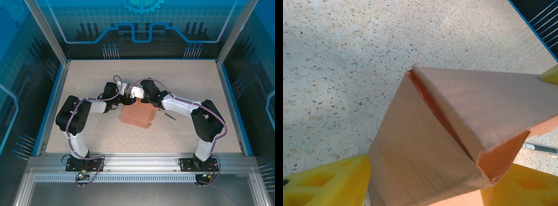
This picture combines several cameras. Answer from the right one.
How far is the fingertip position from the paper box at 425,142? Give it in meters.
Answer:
0.039
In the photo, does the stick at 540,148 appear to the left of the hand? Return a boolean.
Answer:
False
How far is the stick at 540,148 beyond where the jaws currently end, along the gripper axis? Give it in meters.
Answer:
0.132
